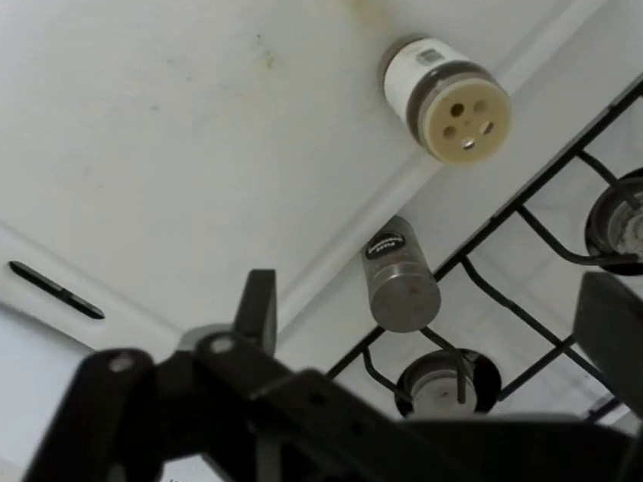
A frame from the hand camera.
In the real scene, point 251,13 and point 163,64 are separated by 6.0 cm, point to point.
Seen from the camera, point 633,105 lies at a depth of 40.5 cm.
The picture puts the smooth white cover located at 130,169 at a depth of 35.6 cm.
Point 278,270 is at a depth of 39.8 cm.
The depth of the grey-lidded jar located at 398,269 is 35.3 cm.
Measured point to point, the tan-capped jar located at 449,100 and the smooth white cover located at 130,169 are 21.2 cm apart.
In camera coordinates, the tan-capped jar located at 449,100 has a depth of 23.7 cm.
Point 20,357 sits 41.4 cm from the camera.
